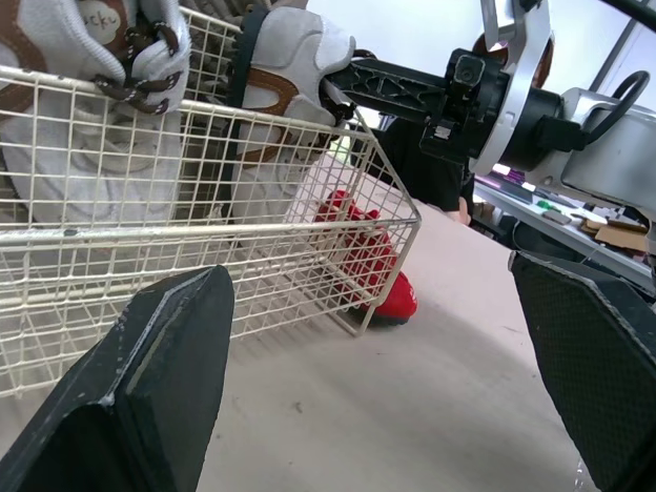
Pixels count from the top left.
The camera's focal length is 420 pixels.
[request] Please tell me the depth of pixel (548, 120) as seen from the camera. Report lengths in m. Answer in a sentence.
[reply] That's 0.218 m.
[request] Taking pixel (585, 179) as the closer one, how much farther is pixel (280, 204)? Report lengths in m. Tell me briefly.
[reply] Something like 0.070 m.
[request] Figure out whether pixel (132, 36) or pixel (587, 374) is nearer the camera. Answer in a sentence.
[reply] I'd say pixel (587, 374).
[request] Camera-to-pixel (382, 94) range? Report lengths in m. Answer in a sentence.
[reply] It's 0.240 m away.
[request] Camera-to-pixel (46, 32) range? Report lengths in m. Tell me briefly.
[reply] About 0.157 m.
